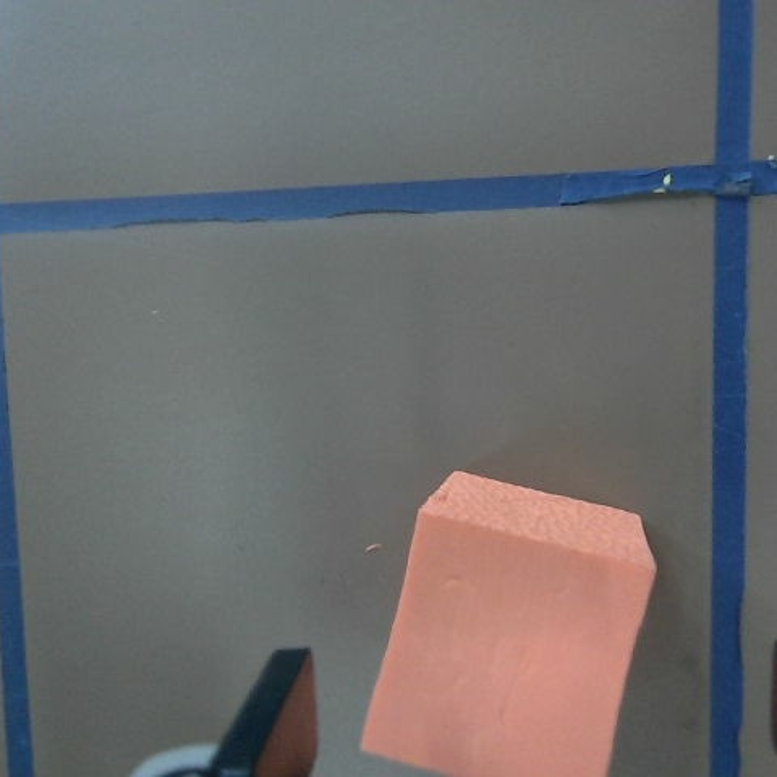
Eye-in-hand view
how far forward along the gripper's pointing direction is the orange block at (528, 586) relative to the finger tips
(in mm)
around 16 mm

